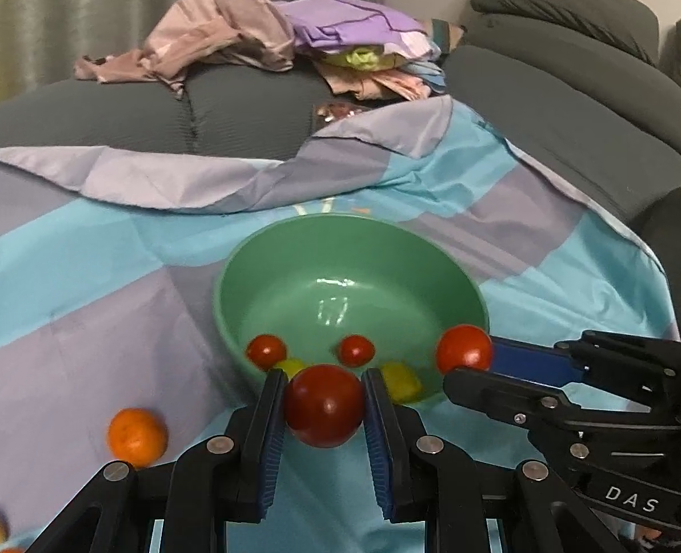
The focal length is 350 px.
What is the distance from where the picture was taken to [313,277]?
34.2cm

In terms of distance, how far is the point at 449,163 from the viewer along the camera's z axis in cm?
61.1

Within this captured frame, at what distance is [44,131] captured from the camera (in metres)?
0.329

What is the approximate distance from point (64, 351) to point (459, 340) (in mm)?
302

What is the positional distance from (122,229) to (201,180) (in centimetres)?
12.9

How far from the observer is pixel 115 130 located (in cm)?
40.8

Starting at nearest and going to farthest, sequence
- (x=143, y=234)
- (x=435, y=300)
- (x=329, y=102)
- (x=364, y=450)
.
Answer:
1. (x=364, y=450)
2. (x=435, y=300)
3. (x=143, y=234)
4. (x=329, y=102)

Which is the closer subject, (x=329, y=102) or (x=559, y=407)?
(x=559, y=407)

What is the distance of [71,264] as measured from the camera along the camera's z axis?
330 millimetres

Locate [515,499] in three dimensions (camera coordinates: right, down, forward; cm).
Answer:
(4.0, 5.0, 6.1)

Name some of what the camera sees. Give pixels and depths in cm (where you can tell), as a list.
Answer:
- green bowl (271, 262): 30.9 cm
- red tomato (323, 404): 10.1 cm
- grey sofa (615, 85)

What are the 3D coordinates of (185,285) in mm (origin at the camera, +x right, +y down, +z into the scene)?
(-140, 7, 296)

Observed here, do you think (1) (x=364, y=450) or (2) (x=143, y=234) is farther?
(2) (x=143, y=234)

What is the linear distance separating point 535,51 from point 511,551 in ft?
3.161

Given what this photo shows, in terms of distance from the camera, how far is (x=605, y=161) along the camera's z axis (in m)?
0.524

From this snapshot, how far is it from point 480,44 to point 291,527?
1.057m

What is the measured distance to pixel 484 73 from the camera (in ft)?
2.241

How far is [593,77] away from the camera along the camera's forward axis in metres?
0.543
